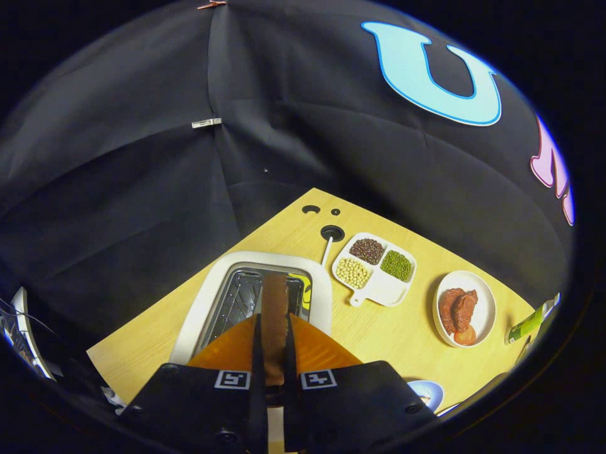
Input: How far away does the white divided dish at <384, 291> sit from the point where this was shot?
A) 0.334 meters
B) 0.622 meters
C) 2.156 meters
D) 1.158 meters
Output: A)
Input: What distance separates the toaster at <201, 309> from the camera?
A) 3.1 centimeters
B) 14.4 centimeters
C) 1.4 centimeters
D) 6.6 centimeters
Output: B)
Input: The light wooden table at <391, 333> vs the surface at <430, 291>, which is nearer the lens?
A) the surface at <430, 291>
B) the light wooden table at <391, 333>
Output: B)
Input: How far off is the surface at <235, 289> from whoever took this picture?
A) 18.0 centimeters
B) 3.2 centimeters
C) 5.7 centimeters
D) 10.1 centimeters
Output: A)
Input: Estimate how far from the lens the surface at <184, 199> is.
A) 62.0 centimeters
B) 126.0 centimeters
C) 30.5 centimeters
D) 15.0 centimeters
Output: A)
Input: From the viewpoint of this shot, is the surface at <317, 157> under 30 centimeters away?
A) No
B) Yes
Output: A)
